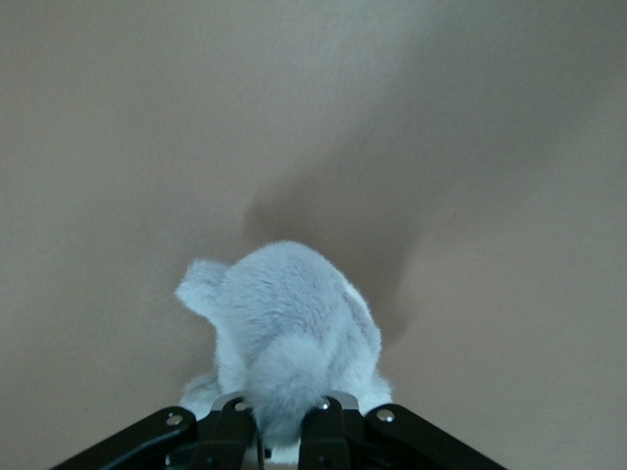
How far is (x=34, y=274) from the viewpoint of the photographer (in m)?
0.217

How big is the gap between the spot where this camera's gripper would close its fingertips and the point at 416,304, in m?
0.094

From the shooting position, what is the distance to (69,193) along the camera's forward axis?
0.682 ft

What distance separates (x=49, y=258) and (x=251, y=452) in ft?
0.606

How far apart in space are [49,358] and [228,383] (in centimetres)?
15.2

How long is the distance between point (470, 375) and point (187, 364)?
6.85 inches

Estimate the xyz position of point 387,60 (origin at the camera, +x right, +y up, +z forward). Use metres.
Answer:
(0.037, 0.091, 0.195)

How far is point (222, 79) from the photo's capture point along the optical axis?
19.6cm

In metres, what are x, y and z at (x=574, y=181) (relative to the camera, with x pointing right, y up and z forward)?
(0.143, 0.030, 0.208)

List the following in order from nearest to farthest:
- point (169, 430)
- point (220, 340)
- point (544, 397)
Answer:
1. point (169, 430)
2. point (220, 340)
3. point (544, 397)

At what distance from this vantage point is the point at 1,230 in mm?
211

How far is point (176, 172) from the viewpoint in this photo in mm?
206

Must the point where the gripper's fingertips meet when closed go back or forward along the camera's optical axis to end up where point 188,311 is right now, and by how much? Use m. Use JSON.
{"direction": "forward", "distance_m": 0.058}

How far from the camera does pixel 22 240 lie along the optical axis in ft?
0.698

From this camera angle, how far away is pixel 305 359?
12.5 cm

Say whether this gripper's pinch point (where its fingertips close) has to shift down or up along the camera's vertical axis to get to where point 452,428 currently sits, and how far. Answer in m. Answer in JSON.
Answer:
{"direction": "down", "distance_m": 0.063}

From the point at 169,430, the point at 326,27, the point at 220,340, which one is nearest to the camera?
the point at 169,430

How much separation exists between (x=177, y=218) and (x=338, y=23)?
0.440 ft

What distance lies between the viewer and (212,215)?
211mm

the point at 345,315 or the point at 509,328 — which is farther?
the point at 509,328

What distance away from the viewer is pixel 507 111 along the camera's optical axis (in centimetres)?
20.0

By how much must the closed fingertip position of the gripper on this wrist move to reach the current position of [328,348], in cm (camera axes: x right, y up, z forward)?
(1.6, 1.9, -2.4)

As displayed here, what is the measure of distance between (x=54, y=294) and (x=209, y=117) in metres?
0.138

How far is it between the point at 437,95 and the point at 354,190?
2.60 inches

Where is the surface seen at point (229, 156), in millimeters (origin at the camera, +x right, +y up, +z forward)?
(-46, 43, 205)

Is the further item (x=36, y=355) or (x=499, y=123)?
(x=36, y=355)

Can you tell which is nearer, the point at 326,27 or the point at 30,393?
the point at 326,27
